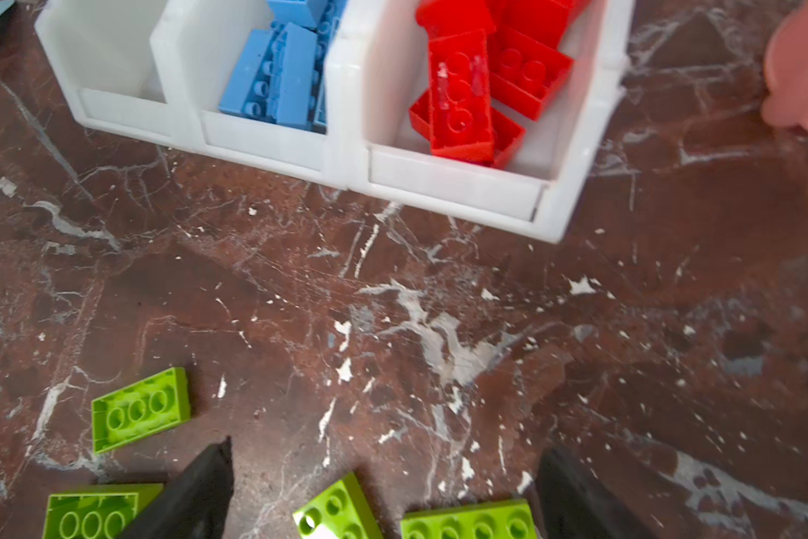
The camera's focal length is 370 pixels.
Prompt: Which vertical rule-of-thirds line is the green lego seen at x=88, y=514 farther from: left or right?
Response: Right

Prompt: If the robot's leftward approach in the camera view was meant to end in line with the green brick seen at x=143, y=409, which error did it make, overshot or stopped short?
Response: Stopped short

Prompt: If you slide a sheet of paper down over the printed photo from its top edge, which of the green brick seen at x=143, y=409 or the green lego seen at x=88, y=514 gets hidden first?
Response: The green brick

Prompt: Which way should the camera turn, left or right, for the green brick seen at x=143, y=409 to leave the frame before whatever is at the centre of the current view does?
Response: Right

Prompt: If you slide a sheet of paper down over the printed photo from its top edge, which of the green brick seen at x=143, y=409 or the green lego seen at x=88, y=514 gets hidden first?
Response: The green brick

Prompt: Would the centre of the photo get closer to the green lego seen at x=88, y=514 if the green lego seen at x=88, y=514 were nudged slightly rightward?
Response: Yes

